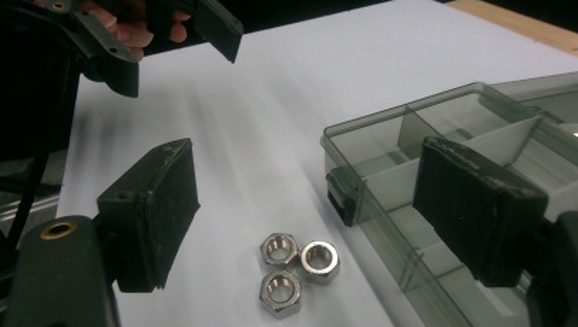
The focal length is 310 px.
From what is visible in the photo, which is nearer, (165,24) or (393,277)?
(393,277)

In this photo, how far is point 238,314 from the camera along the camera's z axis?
0.535 feet

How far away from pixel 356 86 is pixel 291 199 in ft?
0.527

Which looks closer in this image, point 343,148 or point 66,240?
point 66,240

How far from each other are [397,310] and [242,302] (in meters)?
0.082

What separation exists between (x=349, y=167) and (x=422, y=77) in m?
0.199

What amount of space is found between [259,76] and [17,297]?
0.319 metres

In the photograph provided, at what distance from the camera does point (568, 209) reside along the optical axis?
17.7cm

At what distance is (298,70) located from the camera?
0.348m

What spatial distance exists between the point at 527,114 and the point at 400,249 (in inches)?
5.43

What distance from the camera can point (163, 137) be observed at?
276 mm

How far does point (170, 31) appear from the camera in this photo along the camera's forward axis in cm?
22.2

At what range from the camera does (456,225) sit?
0.278 ft

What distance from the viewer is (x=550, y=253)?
66 millimetres

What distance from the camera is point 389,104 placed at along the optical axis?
0.291m

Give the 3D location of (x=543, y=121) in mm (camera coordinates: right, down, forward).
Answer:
(158, -26, 193)

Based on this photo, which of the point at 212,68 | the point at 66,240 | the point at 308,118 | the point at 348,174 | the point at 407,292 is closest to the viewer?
the point at 66,240

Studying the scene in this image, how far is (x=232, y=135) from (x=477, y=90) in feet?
0.636

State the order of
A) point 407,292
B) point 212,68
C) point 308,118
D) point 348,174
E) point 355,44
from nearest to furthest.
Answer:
point 407,292 < point 348,174 < point 308,118 < point 212,68 < point 355,44

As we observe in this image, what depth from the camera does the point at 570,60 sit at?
1.060ft

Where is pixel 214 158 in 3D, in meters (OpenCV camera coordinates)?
(-0.061, -0.004, 0.251)

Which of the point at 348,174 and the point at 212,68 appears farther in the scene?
the point at 212,68

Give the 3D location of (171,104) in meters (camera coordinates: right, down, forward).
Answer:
(-0.120, -0.060, 0.314)
